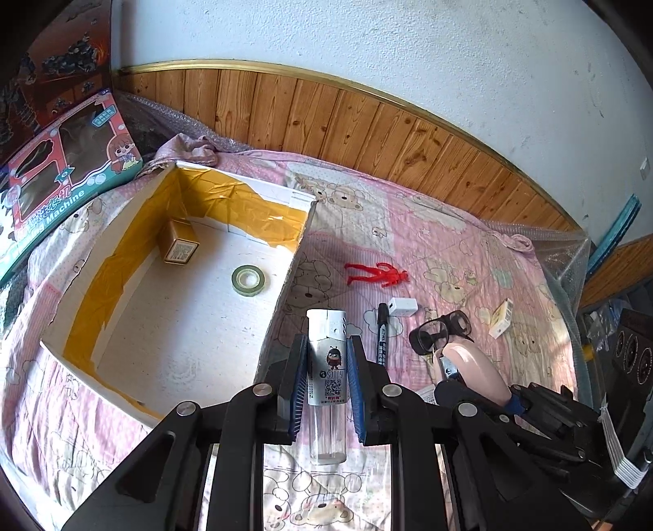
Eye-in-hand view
Depth of the spot at (x=214, y=293) from the viewer? (Unit: centimetres)
=> I'd say 33.3 centimeters.
The spot at (x=323, y=130) is how far from the camera? (Unit: centimetres)
=> Looks like 51.2 centimeters.
What is the true 3D distance from the spot at (x=445, y=420) to the spot at (x=176, y=144)? (Unit: centimetres)
=> Best guess: 62.1 centimeters.
What's the camera's distance to the spot at (x=150, y=208)? (Unit: centimetres)
=> Somewhere near 27.9 centimeters.
Checking: how far is the spot at (x=445, y=420) from my camera right now? (Unit: centimetres)
=> 6.6 centimeters or so.
If you measured straight from the spot at (x=214, y=293) to the spot at (x=150, y=208) with a ruler, what would you get? (Unit: centimetres)
=> About 15.8 centimeters.
Guess how far the spot at (x=341, y=72) is from the lens. (Unit: centimetres)
=> Somewhere near 40.1 centimeters.
Range to the spot at (x=454, y=149)? (Unit: centimetres)
=> I'd estimate 50.7 centimeters.
